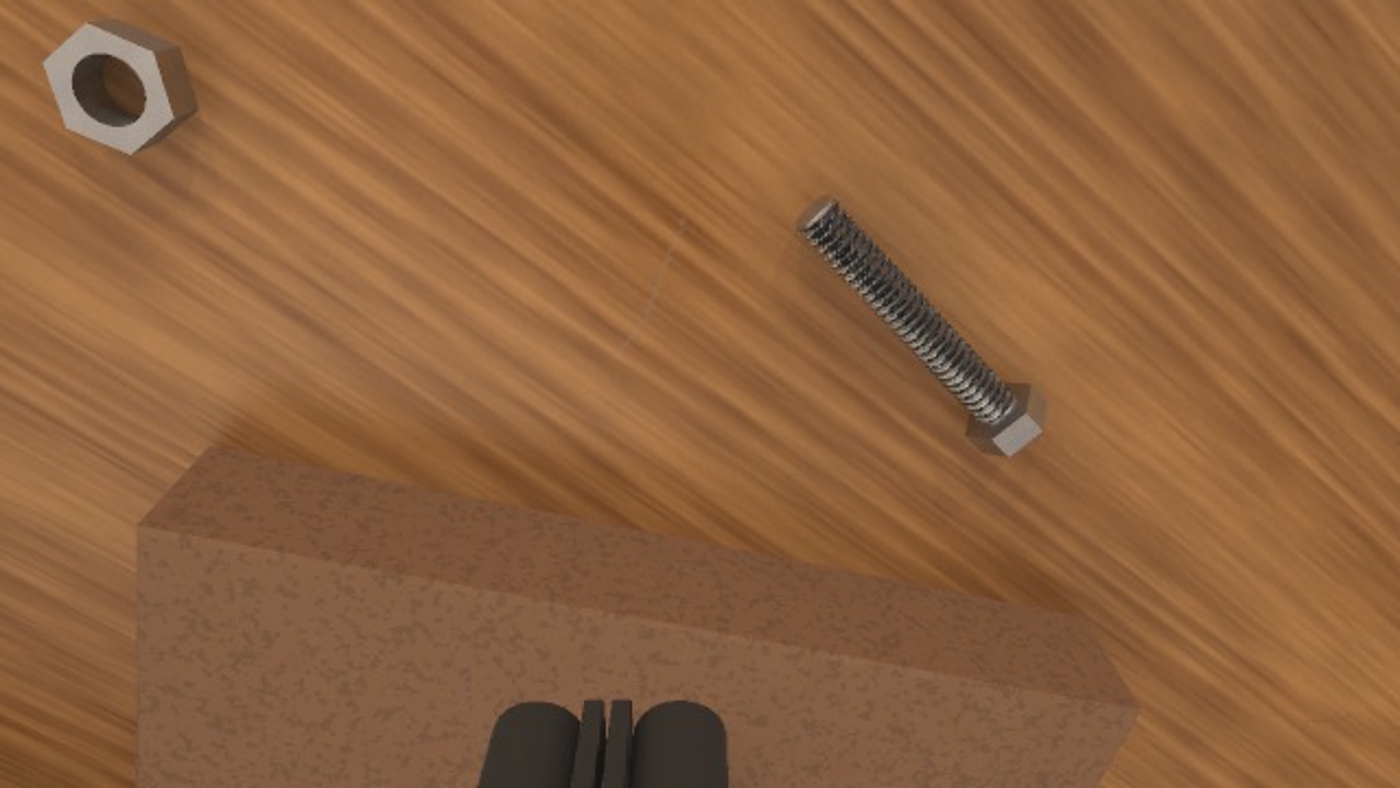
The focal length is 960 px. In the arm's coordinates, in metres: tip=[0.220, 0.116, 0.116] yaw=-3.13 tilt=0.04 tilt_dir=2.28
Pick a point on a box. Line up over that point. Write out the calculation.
Box: pixel (519, 603)
Spot straight below the gripper: (636, 437)
Gap right in the image ≈ -0.018 m
Gap up in the image ≈ -0.016 m
Image right, in the arm's axes = (cos(yaw), sin(yaw)) = (cos(-3.13), sin(-3.13)) = (-1.000, -0.012)
Image up, in the arm's axes = (-sin(yaw), cos(yaw)) = (0.012, -1.000)
Move = gap right × image right + gap up × image up = -0.018 × (-1.000, -0.012) + (-0.016) × (0.012, -1.000) = (0.018, 0.016) m
Goal = tip + move = (0.220, 0.116) + (0.018, 0.016) = (0.238, 0.132) m
Length of the move = √(0.018² + 0.016²) = 0.024 m
Lined up to begin with (within 0.02 m)? 0.024 ≥ 0.02, so no
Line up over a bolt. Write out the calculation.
Bolt: pixel (926, 333)
Spot straight below the gripper: (636, 437)
Gap right in the image ≈ 0.049 m
Gap up in the image ≈ 0.023 m
Image right, in the arm's axes = (cos(yaw), sin(yaw)) = (cos(-3.13), sin(-3.13)) = (-1.000, -0.012)
Image up, in the arm's axes = (-sin(yaw), cos(yaw)) = (0.012, -1.000)
Move = gap right × image right + gap up × image up = 0.049 × (-1.000, -0.012) + 0.023 × (0.012, -1.000) = (-0.049, -0.024) m
Goal = tip + move = (0.220, 0.116) + (-0.049, -0.024) = (0.171, 0.092) m
Length of the move = √((-0.049)² + (-0.024)²) = 0.055 m
Lined up to begin with (within 0.02 m)? 0.055 ≥ 0.02, so no
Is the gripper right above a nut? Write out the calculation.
Nut: pixel (95, 99)
Spot straight below the gripper: (636, 437)
Gap right in the image ≈ -0.078 m
Gap up in the image ≈ 0.061 m
Image right, in the arm's axes = (cos(yaw), sin(yaw)) = (cos(-3.13), sin(-3.13)) = (-1.000, -0.012)
Image up, in the arm's axes = (-sin(yaw), cos(yaw)) = (0.012, -1.000)
Move = gap right × image right + gap up × image up = -0.078 × (-1.000, -0.012) + 0.061 × (0.012, -1.000) = (0.079, -0.060) m
Goal = tip + move = (0.220, 0.116) + (0.079, -0.060) = (0.299, 0.056) m
Length of the move = √(0.079² + (-0.060)²) = 0.099 m
Lined up (within 0.02 m)? 0.099 ≥ 0.02, so no
